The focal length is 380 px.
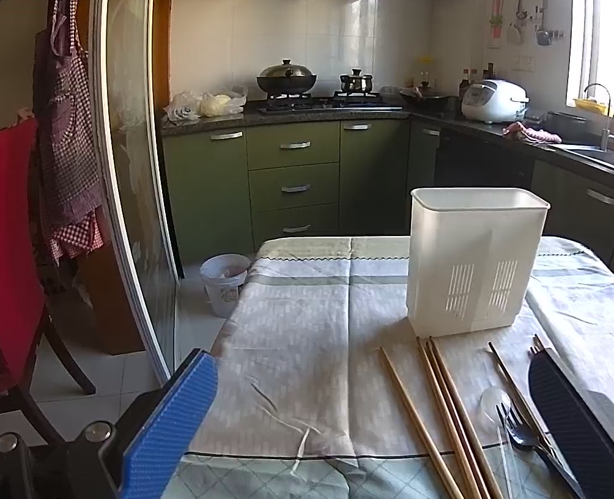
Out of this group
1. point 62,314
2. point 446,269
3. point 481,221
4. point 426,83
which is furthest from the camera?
point 426,83

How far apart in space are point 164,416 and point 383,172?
6.491 ft

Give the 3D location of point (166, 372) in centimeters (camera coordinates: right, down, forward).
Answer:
(-43.9, 36.8, 105.3)

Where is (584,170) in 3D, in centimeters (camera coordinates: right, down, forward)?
(82.5, -24.6, 89.1)

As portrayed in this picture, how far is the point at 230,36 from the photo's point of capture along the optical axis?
75.91 inches

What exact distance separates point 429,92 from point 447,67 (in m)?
0.325

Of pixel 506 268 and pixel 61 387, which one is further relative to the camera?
pixel 61 387

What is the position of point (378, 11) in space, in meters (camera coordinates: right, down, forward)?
(0.403, -1.547, 2.061)

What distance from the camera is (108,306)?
4.328ft

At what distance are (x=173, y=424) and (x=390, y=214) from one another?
2083 mm

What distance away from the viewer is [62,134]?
882mm

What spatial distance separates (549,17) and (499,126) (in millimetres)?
742

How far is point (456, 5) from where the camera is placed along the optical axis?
6.270 ft

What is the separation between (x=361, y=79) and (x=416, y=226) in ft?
6.056

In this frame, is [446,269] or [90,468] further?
[446,269]

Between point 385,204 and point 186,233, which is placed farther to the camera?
point 385,204

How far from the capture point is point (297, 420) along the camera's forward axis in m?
0.311

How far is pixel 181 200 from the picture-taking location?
1.743 m

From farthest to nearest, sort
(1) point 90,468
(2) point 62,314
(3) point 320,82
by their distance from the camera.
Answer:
1. (3) point 320,82
2. (2) point 62,314
3. (1) point 90,468

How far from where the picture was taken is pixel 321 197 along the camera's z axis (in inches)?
76.27

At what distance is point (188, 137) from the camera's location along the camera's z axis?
5.316 feet

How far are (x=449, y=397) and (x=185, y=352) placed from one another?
4.242 ft

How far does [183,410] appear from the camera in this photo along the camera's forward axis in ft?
0.310
